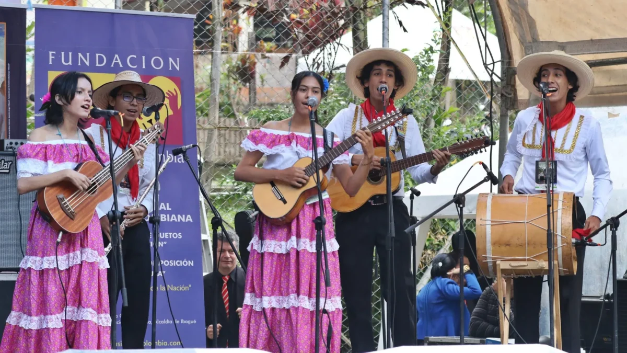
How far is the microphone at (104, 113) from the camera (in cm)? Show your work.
Edge pixels: (90, 111), (119, 115)
True span across the line of sight ≈ 15.7 cm
Apparent span = sqrt((119 - 90)^2 + (115 - 111)^2) = 29 px
Focal length ≈ 1660 px
Distance = focal length * true span / apparent span = 1660 * 15.7 / 29 = 898.7 cm
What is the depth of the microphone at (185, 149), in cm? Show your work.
Edge pixels: (172, 153), (197, 145)
True span across the line of sight ≈ 15.5 cm
Apparent span = sqrt((197 - 172)^2 + (153 - 145)^2) = 26 px
Distance = focal length * true span / apparent span = 1660 * 15.5 / 26 = 989.6 cm
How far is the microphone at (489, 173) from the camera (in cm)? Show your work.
Edge pixels: (483, 162), (494, 184)
True span across the line of sight ≈ 15.2 cm
Apparent span = sqrt((494 - 483)^2 + (184 - 162)^2) = 25 px
Distance = focal length * true span / apparent span = 1660 * 15.2 / 25 = 1009.3 cm
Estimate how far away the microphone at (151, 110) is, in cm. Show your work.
Edge pixels: (142, 112), (163, 105)
True span across the line of sight ≈ 12.9 cm
Apparent span = sqrt((163 - 142)^2 + (112 - 105)^2) = 22 px
Distance = focal length * true span / apparent span = 1660 * 12.9 / 22 = 973.4 cm
